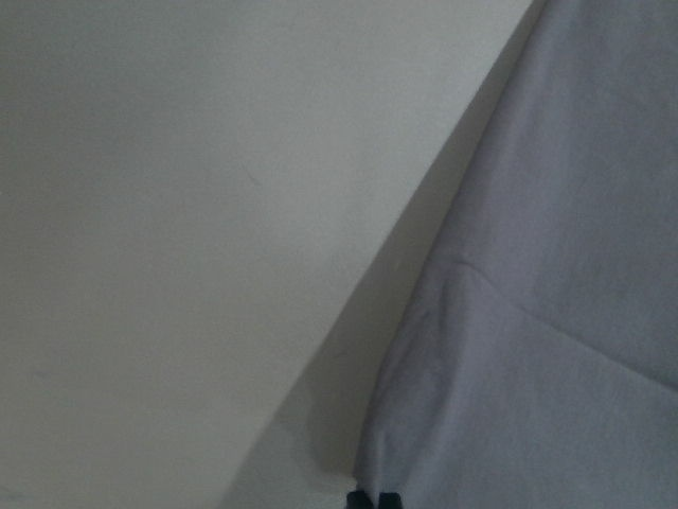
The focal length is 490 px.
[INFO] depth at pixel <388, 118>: 21 cm
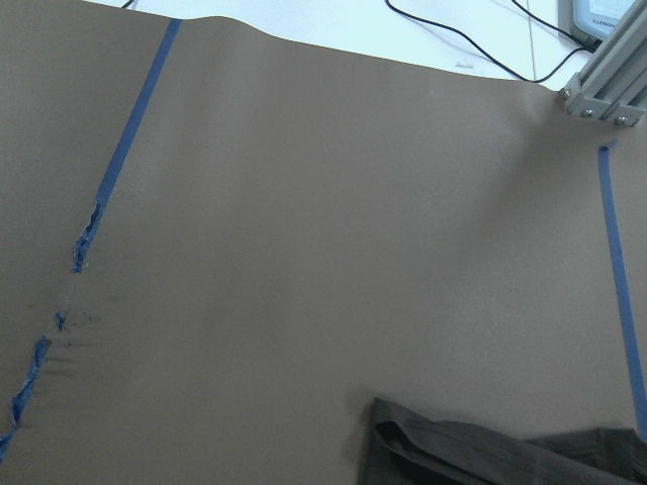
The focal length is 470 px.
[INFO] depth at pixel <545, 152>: 42 cm
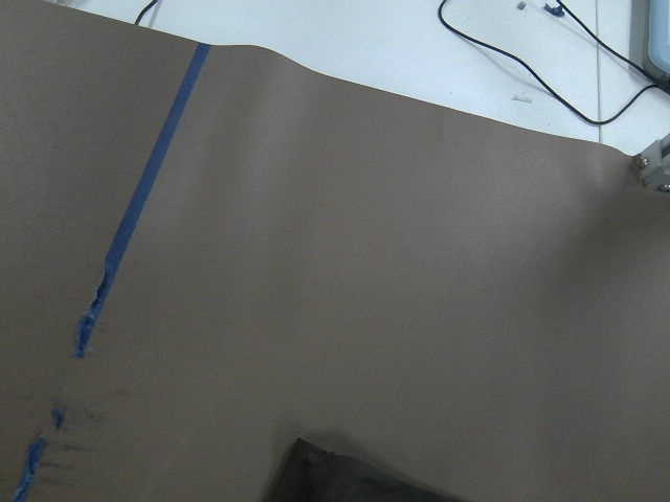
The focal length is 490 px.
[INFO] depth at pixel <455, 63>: 55 cm
